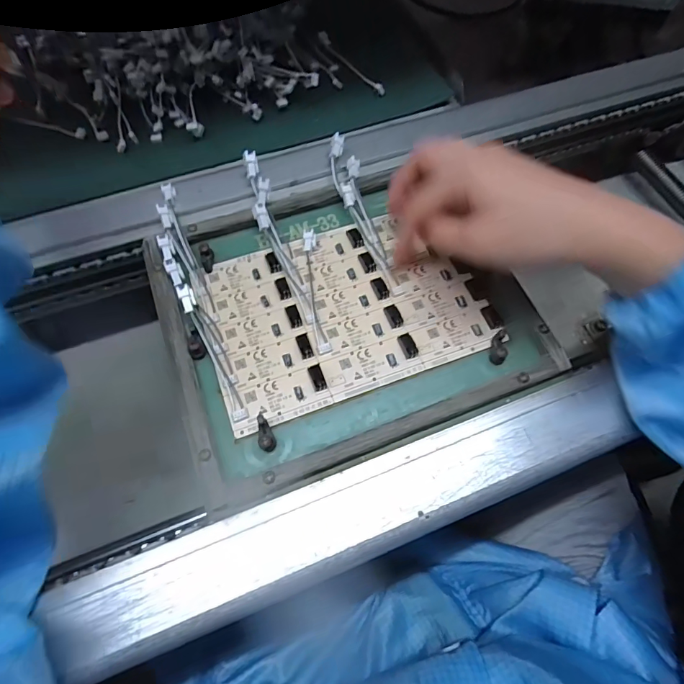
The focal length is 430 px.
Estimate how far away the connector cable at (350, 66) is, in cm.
40.8
